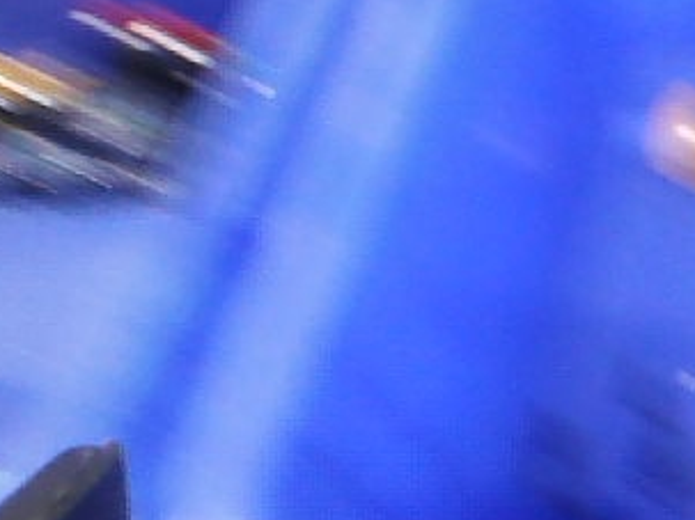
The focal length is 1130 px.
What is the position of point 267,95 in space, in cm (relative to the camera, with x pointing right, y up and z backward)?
(-2.6, 5.3, -36.5)

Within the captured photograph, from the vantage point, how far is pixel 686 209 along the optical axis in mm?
460

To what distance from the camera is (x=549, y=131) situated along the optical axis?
1.412ft

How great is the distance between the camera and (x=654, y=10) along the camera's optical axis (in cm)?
48.5

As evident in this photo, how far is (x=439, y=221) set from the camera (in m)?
0.361

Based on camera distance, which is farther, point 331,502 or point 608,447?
point 608,447

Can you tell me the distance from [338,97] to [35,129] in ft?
0.976

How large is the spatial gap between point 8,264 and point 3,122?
0.083m

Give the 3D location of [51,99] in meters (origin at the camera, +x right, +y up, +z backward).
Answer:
(-0.150, 0.082, -0.585)

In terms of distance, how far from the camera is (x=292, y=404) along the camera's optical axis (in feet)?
0.982

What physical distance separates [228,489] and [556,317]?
0.202m

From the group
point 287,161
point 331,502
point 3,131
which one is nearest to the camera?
point 331,502

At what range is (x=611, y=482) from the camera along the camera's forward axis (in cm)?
41.0

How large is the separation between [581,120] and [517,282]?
86mm

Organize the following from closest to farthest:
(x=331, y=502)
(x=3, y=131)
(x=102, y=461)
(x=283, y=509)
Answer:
(x=102, y=461) → (x=283, y=509) → (x=331, y=502) → (x=3, y=131)

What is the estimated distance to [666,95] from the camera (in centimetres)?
49.5

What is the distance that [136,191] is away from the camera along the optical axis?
60.8 cm

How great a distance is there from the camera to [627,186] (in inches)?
18.82

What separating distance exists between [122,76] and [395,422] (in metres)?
0.306

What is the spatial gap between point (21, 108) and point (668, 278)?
14.82 inches

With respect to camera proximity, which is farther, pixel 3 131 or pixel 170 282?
pixel 3 131

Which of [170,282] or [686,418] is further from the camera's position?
[686,418]

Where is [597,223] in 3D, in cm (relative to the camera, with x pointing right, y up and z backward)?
(10.6, 1.5, -47.2)
